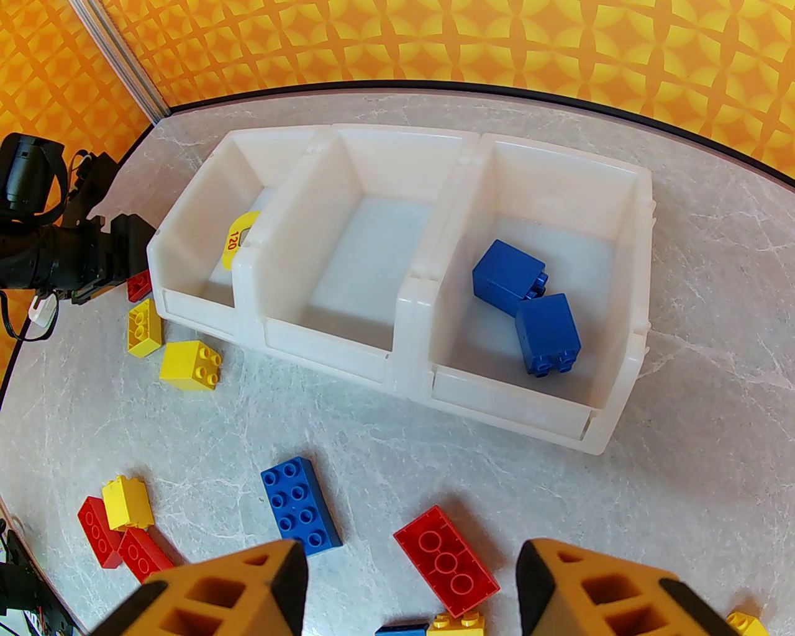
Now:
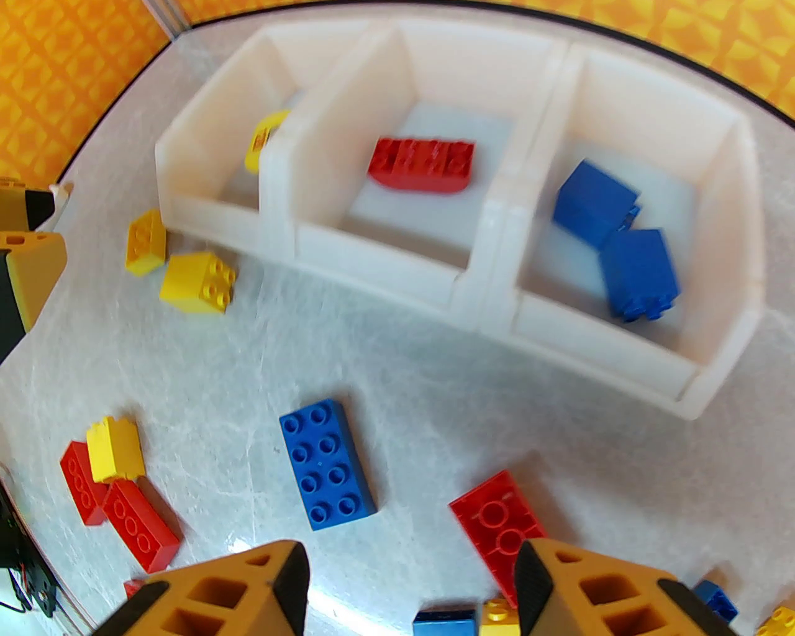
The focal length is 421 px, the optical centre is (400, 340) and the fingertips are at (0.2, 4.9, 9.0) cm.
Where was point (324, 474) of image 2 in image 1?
[296, 515]
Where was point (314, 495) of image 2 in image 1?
[290, 532]
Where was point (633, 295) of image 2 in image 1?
[537, 355]
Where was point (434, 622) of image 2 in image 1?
[392, 632]
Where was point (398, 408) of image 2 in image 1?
[354, 462]
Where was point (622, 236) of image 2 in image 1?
[530, 303]
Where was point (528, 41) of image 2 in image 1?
[443, 141]
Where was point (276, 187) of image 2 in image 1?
[246, 289]
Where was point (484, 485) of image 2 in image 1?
[420, 518]
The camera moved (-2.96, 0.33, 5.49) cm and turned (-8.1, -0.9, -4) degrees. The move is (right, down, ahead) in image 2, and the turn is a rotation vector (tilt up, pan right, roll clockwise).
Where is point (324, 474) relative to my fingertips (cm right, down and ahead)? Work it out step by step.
Match in image 1: (296, 515)
Lens distortion: too large to triangulate
Estimated depth ≈ 20.1 cm
Right of the camera ≈ -3.9 cm
Down from the camera ≈ 6.7 cm
From the fingertips = (right, down, depth) - fingertips = (-3.9, 6.7, 20.1) - (0.2, 4.9, 9.0) = (-4.1, 1.8, 11.1) cm
If I closed now, would that point be between the fingertips? no
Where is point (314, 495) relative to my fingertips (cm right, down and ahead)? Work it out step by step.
Match in image 1: (290, 532)
Lens distortion: too large to triangulate
Estimated depth ≈ 19.9 cm
Right of the camera ≈ -4.4 cm
Down from the camera ≈ 7.8 cm
From the fingertips = (right, down, depth) - fingertips = (-4.4, 7.8, 19.9) - (0.2, 4.9, 9.0) = (-4.6, 2.9, 10.9) cm
If I closed now, would that point be between the fingertips? no
